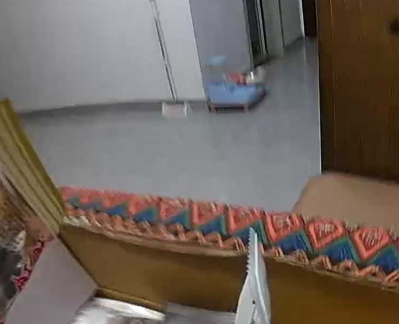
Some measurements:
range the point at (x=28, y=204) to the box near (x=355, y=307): 0.160 m
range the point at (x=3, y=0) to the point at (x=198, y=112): 2.087 m
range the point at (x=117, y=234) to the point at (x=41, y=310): 0.075 m
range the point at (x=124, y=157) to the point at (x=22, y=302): 2.111 m
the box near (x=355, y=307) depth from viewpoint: 0.172 m
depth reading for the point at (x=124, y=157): 2.313 m
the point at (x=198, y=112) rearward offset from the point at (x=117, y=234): 2.455 m
